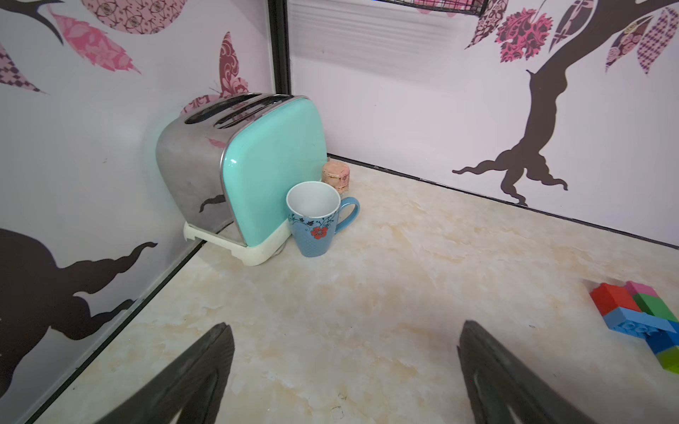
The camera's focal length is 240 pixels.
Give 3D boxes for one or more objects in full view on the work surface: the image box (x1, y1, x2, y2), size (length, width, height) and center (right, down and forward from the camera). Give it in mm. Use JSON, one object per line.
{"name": "blue floral mug", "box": [286, 181, 360, 257], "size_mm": [113, 80, 105], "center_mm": [-26, 18, 401]}

